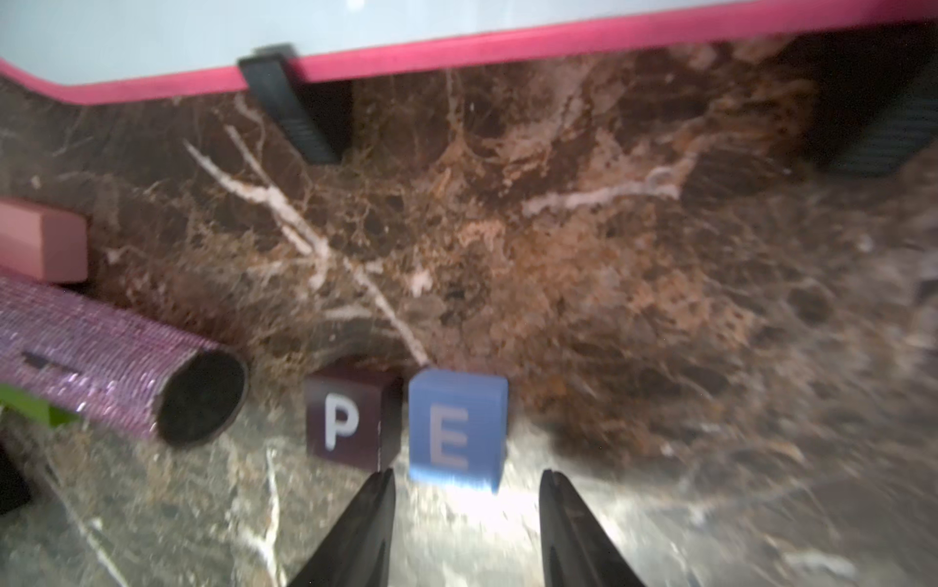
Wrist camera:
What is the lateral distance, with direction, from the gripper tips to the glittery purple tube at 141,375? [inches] 4.5 in to the left
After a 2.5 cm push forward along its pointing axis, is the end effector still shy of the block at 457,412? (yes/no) no
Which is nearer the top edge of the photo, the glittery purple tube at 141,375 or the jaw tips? the glittery purple tube at 141,375
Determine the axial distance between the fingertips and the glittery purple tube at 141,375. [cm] ~2.8 cm
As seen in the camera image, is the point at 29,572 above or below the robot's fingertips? below
